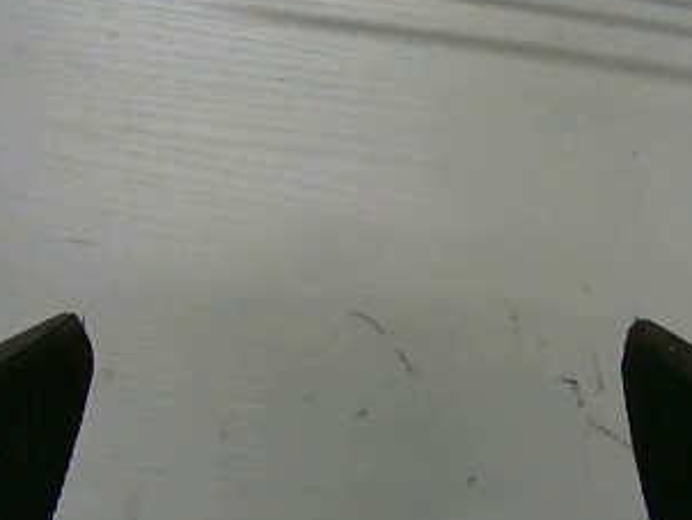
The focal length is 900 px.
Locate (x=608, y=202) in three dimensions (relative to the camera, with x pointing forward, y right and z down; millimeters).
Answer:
(359, 107, -23)

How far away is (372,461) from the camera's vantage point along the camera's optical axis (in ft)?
1.177

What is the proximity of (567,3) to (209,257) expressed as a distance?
0.577 ft

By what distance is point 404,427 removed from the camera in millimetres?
359

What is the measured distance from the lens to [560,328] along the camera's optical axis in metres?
0.359

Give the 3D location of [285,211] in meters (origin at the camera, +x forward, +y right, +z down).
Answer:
(0.356, -0.024, -0.019)

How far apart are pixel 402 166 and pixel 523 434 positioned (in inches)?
4.65

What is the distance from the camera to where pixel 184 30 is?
353 millimetres

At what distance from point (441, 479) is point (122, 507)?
125 mm

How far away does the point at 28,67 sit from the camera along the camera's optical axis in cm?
35.2

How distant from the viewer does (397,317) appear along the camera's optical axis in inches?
14.08

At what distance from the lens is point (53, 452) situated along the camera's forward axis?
0.136 meters

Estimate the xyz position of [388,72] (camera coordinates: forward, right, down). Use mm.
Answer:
(356, 17, -75)

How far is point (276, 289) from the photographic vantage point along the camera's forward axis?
0.356m

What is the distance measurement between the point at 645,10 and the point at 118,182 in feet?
0.729

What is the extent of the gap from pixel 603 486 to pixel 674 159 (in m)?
0.137

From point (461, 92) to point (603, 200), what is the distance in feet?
0.237

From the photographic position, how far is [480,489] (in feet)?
1.182
